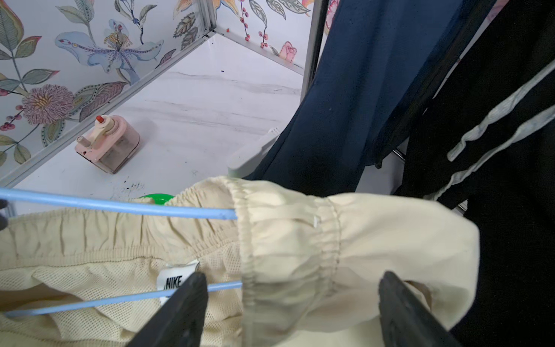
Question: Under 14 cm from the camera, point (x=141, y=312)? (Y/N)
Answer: N

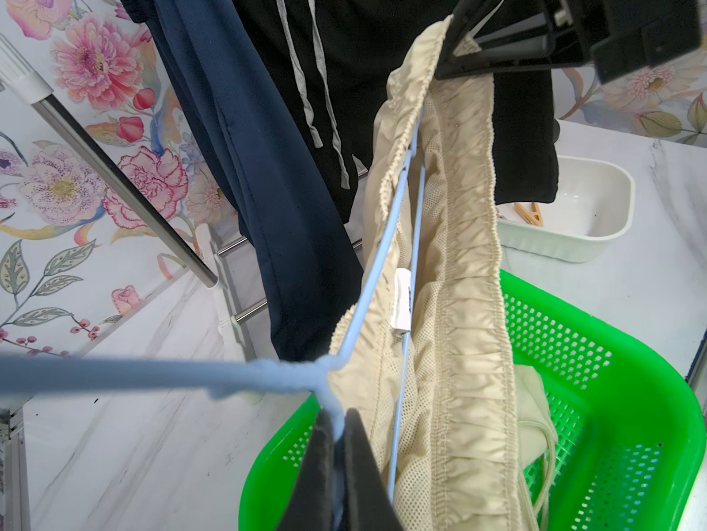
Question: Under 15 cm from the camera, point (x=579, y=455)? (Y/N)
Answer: N

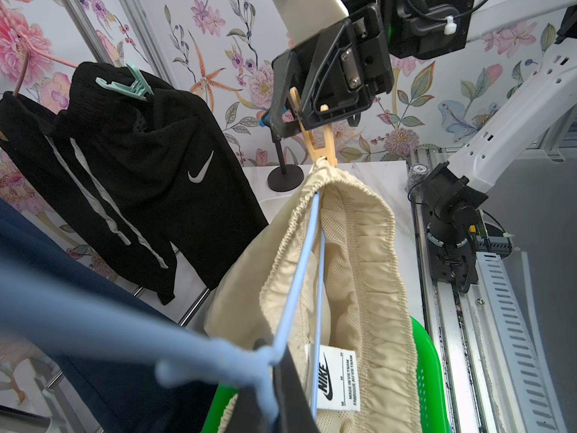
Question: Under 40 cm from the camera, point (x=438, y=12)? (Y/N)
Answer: Y

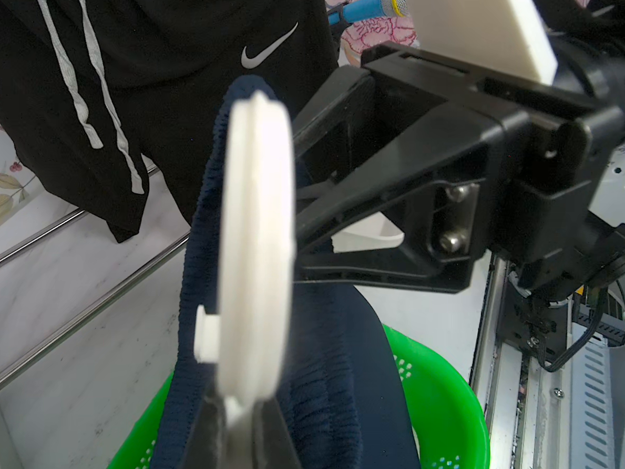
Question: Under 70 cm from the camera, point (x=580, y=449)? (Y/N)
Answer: Y

